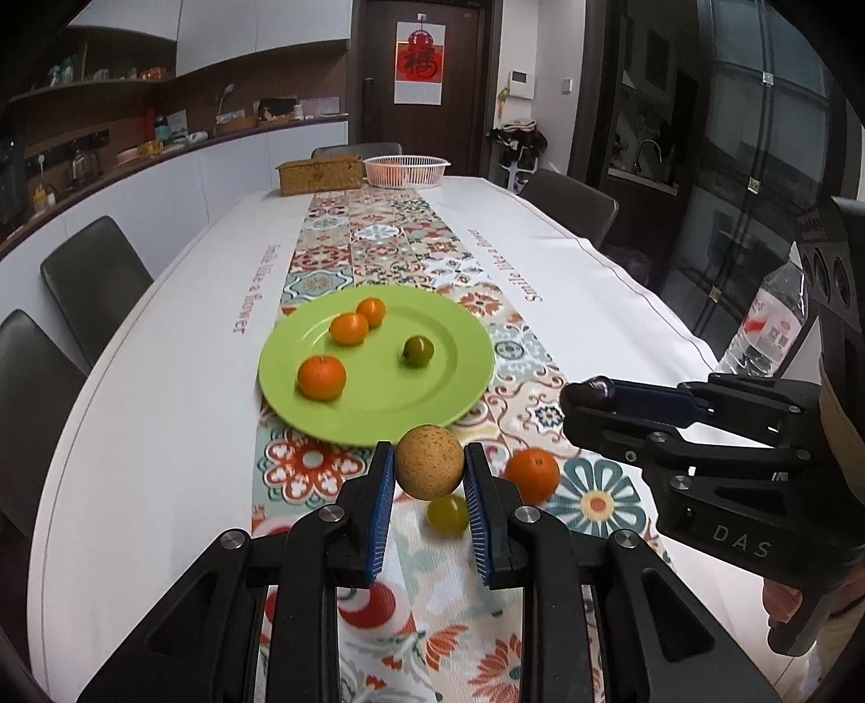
Edge to edge, the tan round fruit located at (427,467) spans 2.3 centimeters.
Given the tan round fruit located at (427,467) and the wicker box located at (328,172), the farther one from the lens is the wicker box.
Judging by eye, the white basket located at (385,172) is 82.3 centimeters from the camera.
